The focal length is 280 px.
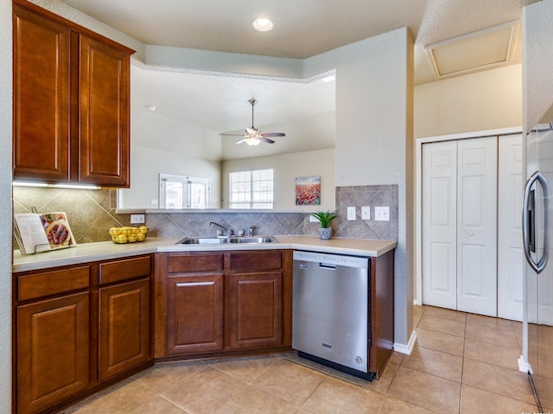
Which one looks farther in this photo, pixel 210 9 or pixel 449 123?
pixel 449 123

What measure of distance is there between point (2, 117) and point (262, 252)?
1.68 m

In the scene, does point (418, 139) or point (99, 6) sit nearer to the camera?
point (99, 6)

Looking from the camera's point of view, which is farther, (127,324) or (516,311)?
(516,311)

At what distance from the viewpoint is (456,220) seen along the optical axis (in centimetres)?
308

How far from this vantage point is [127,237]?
2.31 m

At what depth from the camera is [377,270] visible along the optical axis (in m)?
1.88

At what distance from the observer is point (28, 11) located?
5.58ft

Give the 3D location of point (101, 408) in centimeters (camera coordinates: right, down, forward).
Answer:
(-104, 121, 172)

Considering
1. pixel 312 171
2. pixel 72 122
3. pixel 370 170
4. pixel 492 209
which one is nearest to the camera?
pixel 72 122

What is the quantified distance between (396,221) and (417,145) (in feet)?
4.87

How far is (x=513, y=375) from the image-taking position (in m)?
1.89

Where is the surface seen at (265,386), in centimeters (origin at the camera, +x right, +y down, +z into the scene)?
(-7, 121, 187)

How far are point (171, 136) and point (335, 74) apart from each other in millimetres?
4563

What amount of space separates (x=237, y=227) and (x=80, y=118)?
59.5 inches

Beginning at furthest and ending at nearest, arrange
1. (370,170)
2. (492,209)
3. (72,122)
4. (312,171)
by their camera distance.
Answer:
(312,171) > (492,209) > (370,170) > (72,122)

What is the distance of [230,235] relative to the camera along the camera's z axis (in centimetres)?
274

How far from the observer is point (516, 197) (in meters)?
2.74

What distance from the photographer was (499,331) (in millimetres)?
2569

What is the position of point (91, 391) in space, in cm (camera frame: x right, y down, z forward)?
(-117, 117, 183)

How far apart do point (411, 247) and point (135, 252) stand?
7.32 ft

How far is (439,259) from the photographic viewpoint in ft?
10.5

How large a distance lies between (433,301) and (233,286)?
2.51 meters
